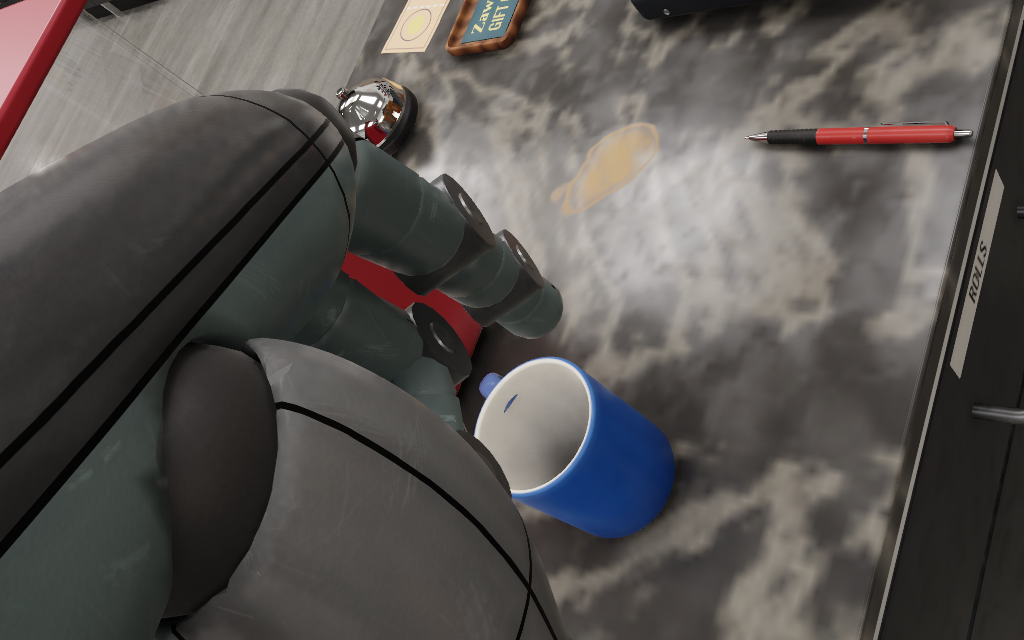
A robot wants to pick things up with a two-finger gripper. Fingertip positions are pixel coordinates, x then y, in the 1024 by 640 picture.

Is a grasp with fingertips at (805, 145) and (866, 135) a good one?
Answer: No

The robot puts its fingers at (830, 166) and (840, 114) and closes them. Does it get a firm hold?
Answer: Yes

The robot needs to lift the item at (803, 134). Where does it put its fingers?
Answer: [[847, 161], [861, 118]]

